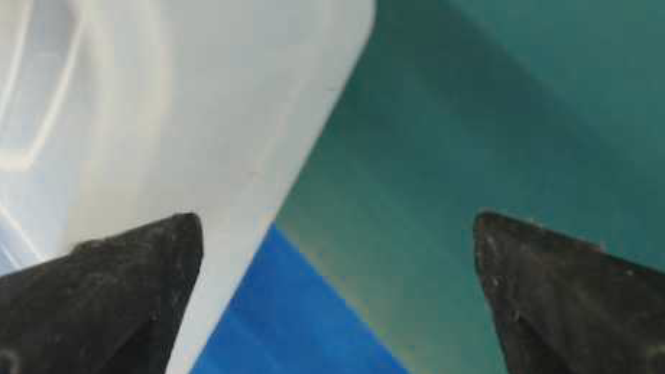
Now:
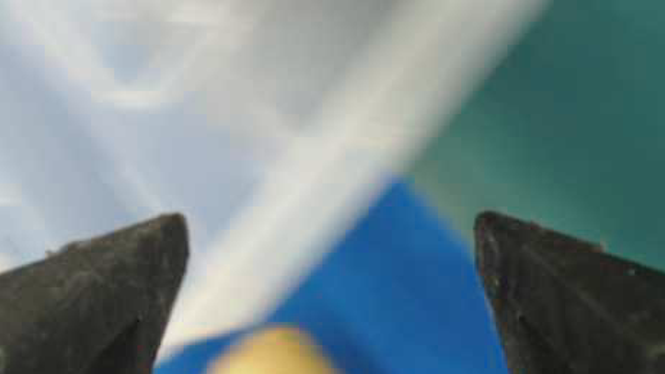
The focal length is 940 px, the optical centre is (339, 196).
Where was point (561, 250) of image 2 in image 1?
on the gripper
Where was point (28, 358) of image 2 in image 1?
on the gripper
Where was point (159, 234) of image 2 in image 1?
on the gripper
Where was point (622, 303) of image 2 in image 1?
on the gripper
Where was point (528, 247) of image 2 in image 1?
on the gripper
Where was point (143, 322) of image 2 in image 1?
on the gripper
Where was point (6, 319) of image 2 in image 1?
on the gripper
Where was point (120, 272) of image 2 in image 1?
on the gripper
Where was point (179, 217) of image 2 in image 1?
on the gripper
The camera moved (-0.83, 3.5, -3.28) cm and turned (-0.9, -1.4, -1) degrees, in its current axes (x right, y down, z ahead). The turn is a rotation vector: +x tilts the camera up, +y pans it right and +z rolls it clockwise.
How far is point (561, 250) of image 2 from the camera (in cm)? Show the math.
Match in image 1: it moves with the camera, so can't triangulate
Estimated depth ≈ 12.5 cm
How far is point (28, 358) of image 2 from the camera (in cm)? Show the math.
Match in image 1: it moves with the camera, so can't triangulate
Estimated depth ≈ 9.7 cm
